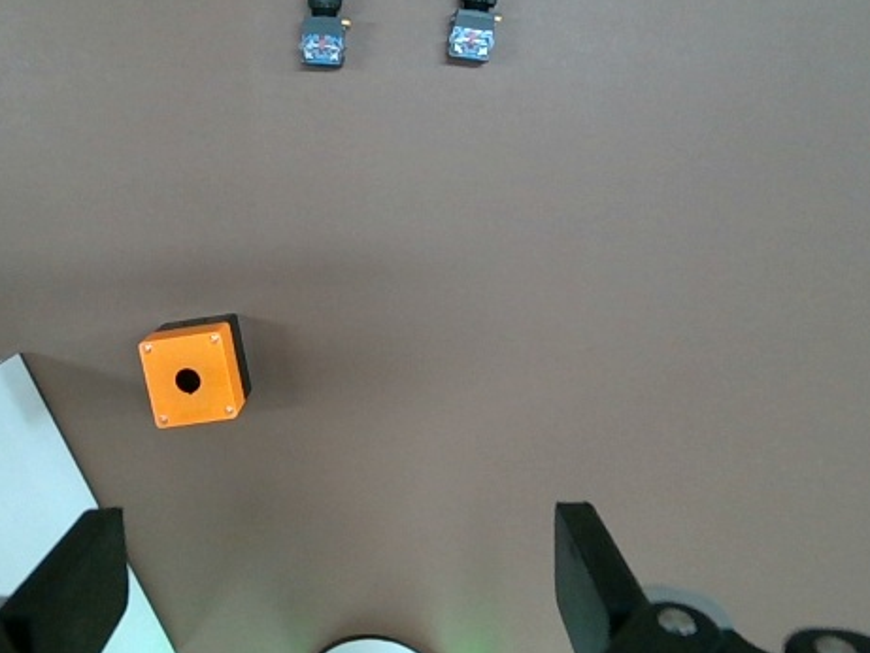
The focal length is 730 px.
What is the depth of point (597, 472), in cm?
69.0
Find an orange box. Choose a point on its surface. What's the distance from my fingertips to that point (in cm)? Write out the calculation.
Where the fingertips would meet: at (341, 518), depth ~ 16.4 cm
Orange box: at (193, 361), depth ~ 61.9 cm
Forward = object depth - fingertip depth = 61.9 - 16.4 = 45.5 cm
Right of the fingertips ~ -15.5 cm
Down from the fingertips ~ 3.3 cm
Straight-line distance = sqrt(forward**2 + right**2 + down**2) = sqrt(45.5**2 + (-15.5)**2 + 3.3**2) = 48.2 cm
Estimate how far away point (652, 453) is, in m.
0.685
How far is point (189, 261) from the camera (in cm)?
66.8
